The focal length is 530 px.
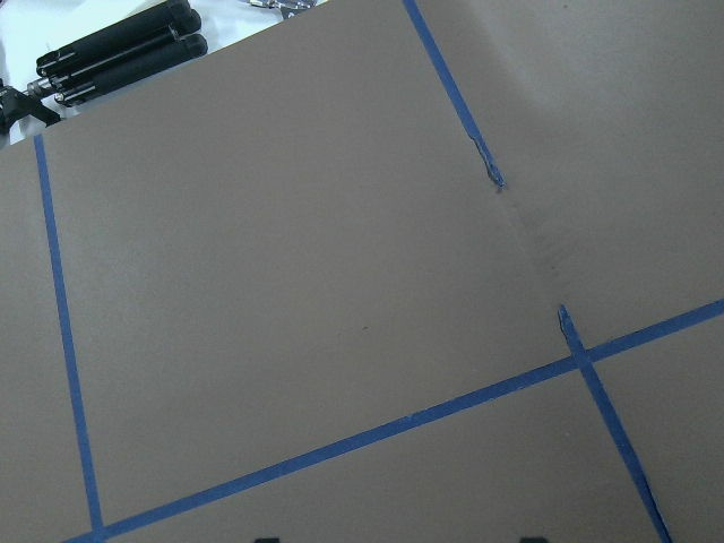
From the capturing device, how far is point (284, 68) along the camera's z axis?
1.670 feet

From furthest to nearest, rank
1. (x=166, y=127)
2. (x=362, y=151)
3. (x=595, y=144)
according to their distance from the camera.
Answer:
1. (x=166, y=127)
2. (x=362, y=151)
3. (x=595, y=144)

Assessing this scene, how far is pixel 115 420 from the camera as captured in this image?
17.67 inches

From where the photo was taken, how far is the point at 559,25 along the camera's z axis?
46.2 cm

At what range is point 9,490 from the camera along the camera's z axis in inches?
17.80

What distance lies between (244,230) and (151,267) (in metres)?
0.094

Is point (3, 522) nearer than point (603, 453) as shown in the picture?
No

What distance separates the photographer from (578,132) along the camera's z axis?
0.433m

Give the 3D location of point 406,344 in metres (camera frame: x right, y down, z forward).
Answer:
(0.035, 0.055, 0.416)

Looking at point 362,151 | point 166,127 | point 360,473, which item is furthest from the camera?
point 166,127

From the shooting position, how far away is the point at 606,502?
36.0 centimetres

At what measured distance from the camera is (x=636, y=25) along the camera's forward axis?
44.7 cm

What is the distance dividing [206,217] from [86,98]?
0.315 metres

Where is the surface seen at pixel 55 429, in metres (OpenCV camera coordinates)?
(-0.268, 0.135, 0.458)

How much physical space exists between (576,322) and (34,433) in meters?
0.465

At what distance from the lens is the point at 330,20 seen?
0.513 metres

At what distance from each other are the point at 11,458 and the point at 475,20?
1.869 ft

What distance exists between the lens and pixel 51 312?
1.608 feet

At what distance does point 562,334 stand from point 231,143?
1.112 ft

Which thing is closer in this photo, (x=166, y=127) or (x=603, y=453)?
(x=603, y=453)

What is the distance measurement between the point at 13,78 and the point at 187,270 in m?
0.470

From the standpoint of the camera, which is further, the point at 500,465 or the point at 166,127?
the point at 166,127

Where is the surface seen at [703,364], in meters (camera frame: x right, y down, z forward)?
(0.240, 0.064, 0.369)
